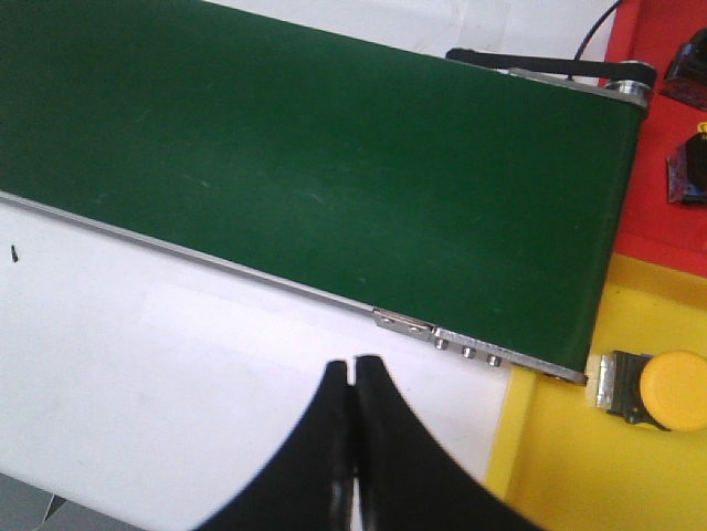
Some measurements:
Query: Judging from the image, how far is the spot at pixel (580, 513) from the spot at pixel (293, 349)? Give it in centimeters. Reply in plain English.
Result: The distance of the spot at pixel (580, 513) from the spot at pixel (293, 349) is about 19.7 centimeters.
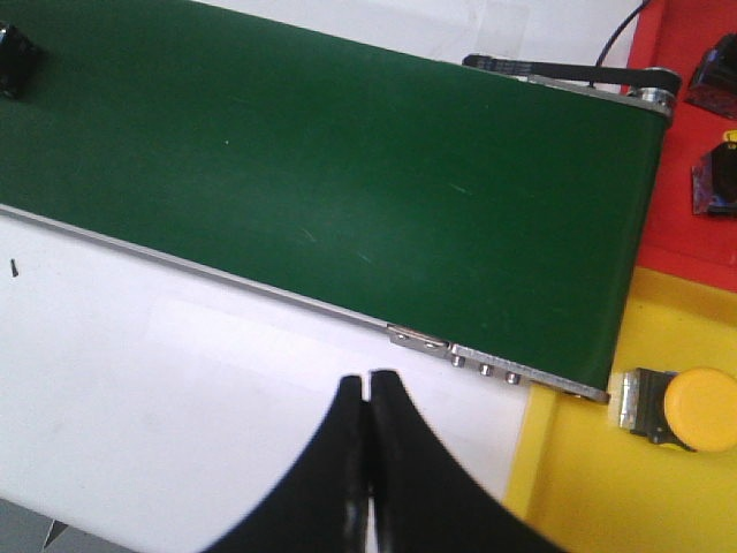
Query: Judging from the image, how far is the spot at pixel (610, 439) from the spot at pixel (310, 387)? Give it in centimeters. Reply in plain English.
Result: The distance of the spot at pixel (610, 439) from the spot at pixel (310, 387) is about 18.0 centimeters.
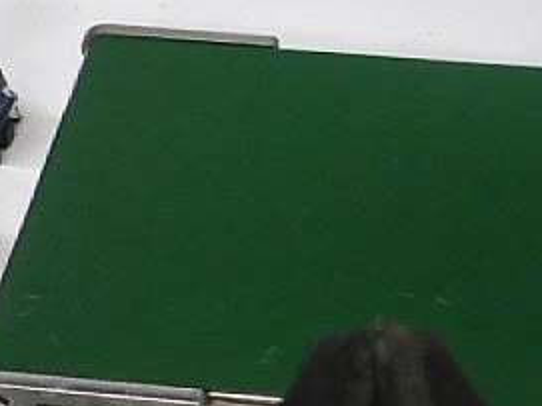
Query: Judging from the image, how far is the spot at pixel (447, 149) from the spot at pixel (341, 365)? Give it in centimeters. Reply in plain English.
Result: The distance of the spot at pixel (447, 149) from the spot at pixel (341, 365) is about 27.0 centimeters.
